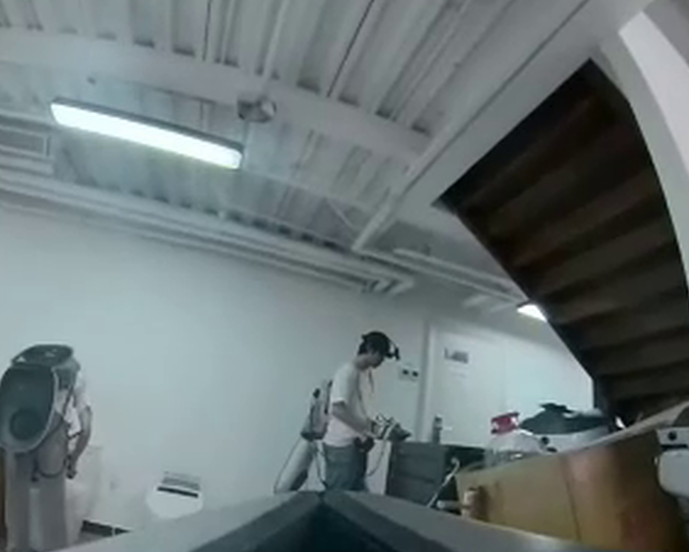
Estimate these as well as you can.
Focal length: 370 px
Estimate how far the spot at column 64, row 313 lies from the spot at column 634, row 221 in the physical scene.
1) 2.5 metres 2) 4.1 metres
2)
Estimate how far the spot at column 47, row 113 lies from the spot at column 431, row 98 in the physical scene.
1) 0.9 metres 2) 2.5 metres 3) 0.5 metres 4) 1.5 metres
2)
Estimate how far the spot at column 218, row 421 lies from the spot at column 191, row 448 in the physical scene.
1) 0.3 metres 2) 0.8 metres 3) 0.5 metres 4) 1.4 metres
1)
